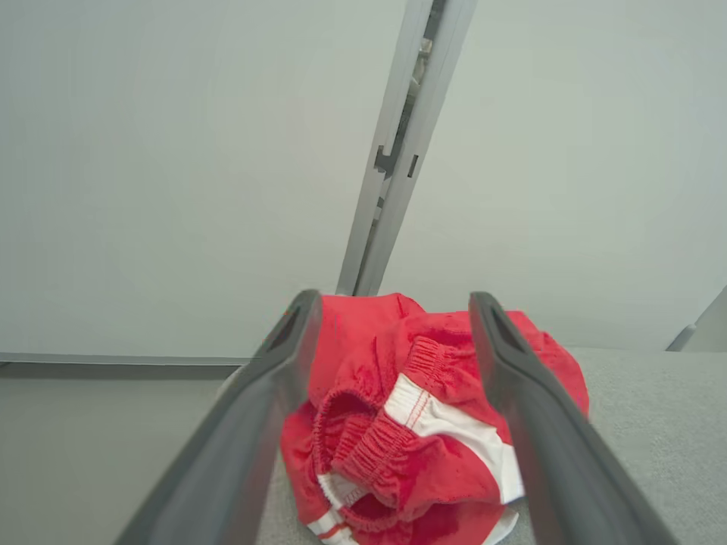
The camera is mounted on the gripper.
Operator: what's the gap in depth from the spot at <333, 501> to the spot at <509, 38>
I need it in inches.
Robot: 11.1 inches
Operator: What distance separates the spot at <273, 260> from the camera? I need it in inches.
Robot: 23.5 inches
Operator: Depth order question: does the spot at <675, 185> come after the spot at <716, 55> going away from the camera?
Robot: yep
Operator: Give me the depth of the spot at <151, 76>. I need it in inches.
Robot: 17.0 inches
